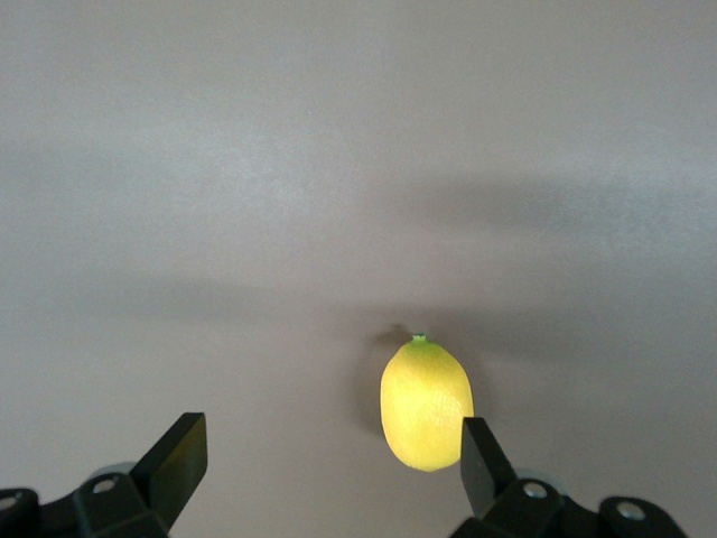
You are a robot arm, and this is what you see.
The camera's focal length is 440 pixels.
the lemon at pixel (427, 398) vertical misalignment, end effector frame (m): 0.025 down
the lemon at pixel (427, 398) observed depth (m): 0.272
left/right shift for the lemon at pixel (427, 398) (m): 0.051 to the right
